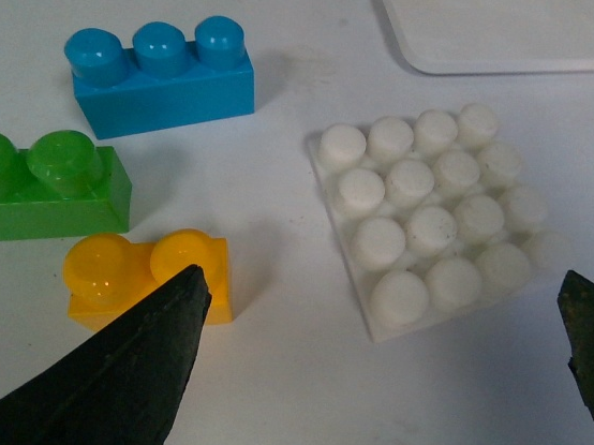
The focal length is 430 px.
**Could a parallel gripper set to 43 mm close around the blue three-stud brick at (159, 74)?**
nope

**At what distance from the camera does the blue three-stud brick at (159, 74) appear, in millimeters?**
approx. 233 mm

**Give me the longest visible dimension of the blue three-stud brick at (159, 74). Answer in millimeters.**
approx. 95 mm

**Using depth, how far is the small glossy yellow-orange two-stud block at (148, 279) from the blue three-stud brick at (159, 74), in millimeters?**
approx. 117 mm

